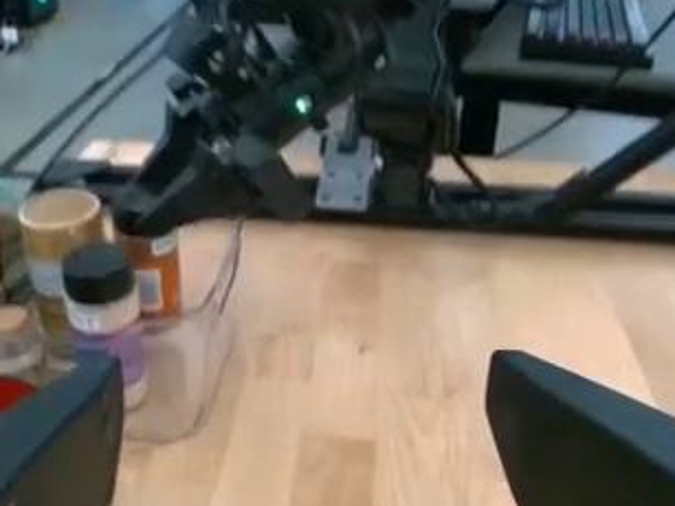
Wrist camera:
**Question:** From the camera's viewpoint, is the surface at (614, 504) closer in than the surface at (381, 210)? Reply YES or NO.
**Answer:** YES

**Question:** How far are the surface at (89, 315) and the surface at (163, 276) from each other?
**Answer:** 8.2 centimetres

**Question:** The surface at (658, 350) is how far from the surface at (381, 210)?
**Answer:** 27.0 centimetres

